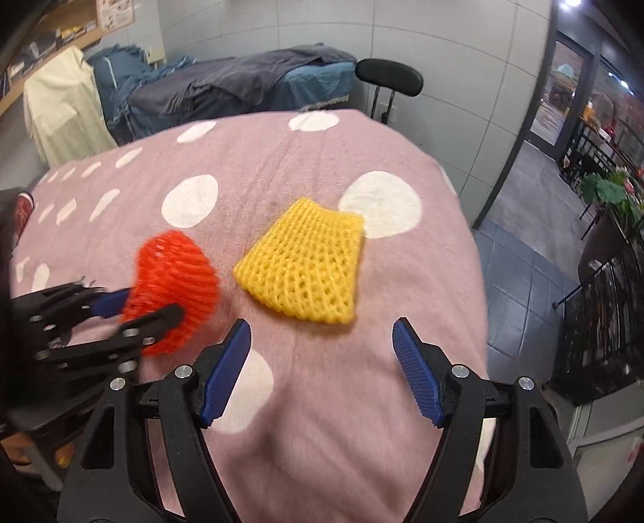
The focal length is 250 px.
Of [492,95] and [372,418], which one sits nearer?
[372,418]

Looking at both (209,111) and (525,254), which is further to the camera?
(525,254)

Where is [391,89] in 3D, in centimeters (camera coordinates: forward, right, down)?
(85.0, 29.4, -73.4)

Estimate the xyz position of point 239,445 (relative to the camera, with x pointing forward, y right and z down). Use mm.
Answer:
(115, -52, 114)

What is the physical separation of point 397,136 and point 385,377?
27.2 centimetres

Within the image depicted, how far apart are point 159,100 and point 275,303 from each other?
129.9 cm

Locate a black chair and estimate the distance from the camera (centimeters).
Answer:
[389,77], 76.2 centimeters

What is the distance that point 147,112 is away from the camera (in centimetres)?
95.7

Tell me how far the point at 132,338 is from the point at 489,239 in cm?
145.7

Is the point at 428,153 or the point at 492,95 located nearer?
the point at 492,95

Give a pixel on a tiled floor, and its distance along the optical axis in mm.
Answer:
(518, 258), 1060 mm

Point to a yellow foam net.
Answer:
(305, 268)

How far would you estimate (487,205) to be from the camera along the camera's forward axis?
1.023 m

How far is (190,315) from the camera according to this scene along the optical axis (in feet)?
0.486

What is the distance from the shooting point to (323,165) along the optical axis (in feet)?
0.764

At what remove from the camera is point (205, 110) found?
2.215 feet

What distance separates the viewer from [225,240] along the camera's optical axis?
8.51 inches

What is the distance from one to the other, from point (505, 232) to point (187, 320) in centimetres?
157.2

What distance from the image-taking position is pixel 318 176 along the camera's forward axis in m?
0.225

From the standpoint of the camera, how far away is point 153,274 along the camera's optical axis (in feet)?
0.425
